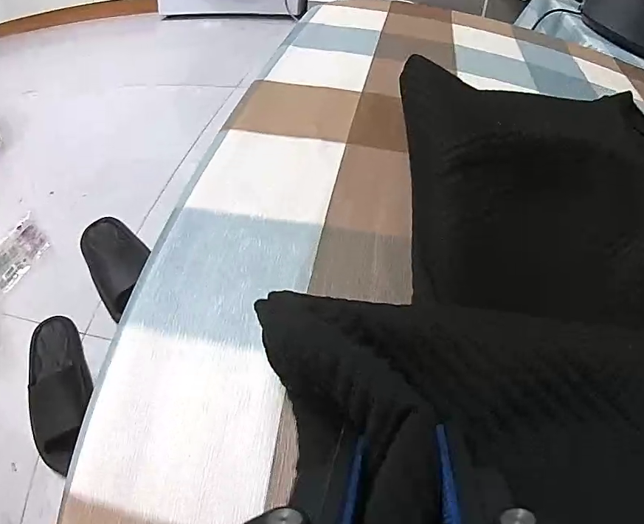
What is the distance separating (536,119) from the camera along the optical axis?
9.58 inches

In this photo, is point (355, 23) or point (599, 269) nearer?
point (599, 269)

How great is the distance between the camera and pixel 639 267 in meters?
0.17

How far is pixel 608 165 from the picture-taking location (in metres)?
0.22

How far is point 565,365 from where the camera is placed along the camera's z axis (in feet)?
0.45

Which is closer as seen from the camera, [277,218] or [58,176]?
[277,218]

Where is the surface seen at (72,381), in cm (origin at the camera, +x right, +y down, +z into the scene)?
(-43.1, 18.2, 66.6)

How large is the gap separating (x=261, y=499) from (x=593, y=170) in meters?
0.23

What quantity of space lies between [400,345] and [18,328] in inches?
36.41

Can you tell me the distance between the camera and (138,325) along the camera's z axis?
17.4 cm

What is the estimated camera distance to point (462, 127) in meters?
0.23

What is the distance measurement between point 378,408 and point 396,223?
11.1 centimetres

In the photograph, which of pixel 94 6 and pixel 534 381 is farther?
pixel 94 6

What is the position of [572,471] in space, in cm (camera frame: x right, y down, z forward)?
(8.1, 6.8, 12.0)

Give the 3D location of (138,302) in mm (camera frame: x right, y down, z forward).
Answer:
(-79, 15, 182)

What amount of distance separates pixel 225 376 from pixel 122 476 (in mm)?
53

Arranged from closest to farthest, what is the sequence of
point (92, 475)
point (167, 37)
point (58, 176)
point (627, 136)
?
point (92, 475), point (627, 136), point (58, 176), point (167, 37)

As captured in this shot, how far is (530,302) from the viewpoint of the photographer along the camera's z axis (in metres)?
0.16

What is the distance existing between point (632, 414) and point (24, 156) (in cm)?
155.5

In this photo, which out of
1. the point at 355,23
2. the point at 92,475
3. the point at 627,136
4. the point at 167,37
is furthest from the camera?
the point at 167,37

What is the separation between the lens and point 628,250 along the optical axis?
18.1 centimetres

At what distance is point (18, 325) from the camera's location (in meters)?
0.79

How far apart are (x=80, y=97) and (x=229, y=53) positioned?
22.30 inches
